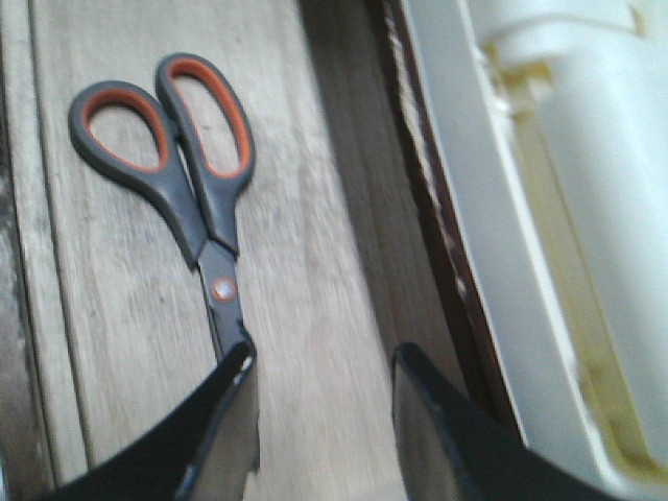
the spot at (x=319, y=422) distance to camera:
24.2 centimeters.
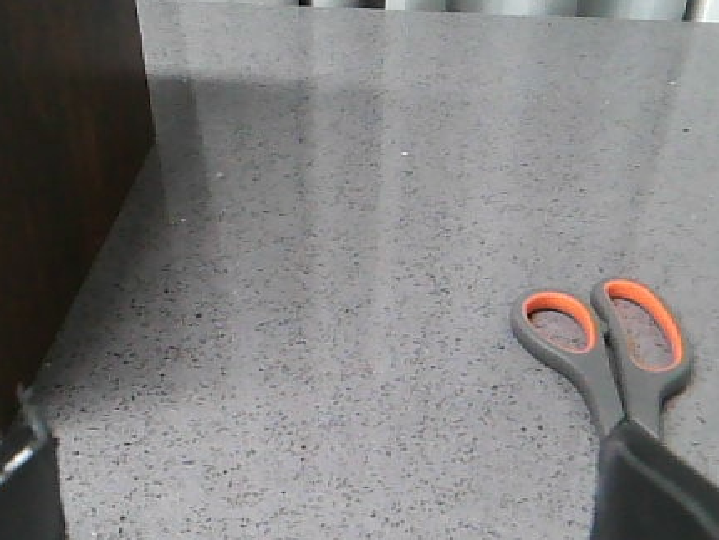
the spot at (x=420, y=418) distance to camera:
35.2 centimeters.
